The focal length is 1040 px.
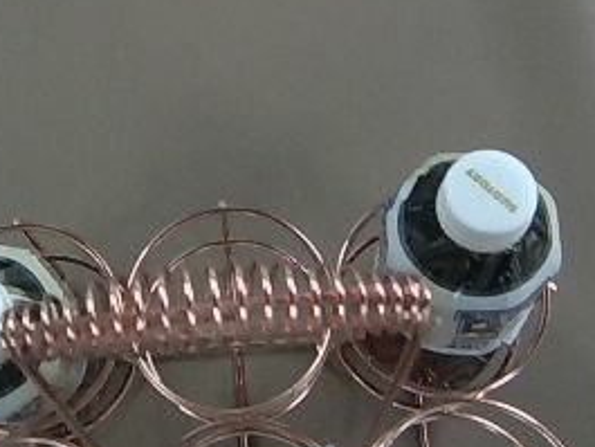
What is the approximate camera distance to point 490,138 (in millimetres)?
573

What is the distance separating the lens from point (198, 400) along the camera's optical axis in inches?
20.84

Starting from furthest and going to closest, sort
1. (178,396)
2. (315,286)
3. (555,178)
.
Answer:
(555,178)
(178,396)
(315,286)

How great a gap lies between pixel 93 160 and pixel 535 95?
0.245 m

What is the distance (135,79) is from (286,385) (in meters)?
0.186

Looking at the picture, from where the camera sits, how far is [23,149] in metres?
0.563

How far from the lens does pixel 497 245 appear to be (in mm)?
340

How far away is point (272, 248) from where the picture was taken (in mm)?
547

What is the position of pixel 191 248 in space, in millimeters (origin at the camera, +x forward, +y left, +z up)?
(551, 56, -13)

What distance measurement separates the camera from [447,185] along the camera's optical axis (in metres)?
0.341

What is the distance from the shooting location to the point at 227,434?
51.5cm

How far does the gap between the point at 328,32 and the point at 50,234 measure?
192 mm

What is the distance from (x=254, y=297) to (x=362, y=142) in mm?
234

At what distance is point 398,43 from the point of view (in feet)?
1.924

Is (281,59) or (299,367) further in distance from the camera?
(281,59)

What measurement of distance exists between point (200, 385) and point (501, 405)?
147mm

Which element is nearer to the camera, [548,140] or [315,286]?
[315,286]

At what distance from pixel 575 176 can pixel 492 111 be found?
0.181ft

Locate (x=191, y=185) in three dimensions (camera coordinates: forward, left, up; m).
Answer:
(0.560, 0.057, 0.020)

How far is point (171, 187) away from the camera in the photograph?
560 millimetres

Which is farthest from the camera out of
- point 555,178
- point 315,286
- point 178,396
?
point 555,178

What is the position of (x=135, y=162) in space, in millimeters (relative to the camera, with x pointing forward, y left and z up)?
(563, 88, 33)

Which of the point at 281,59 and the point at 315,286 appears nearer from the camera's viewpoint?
the point at 315,286
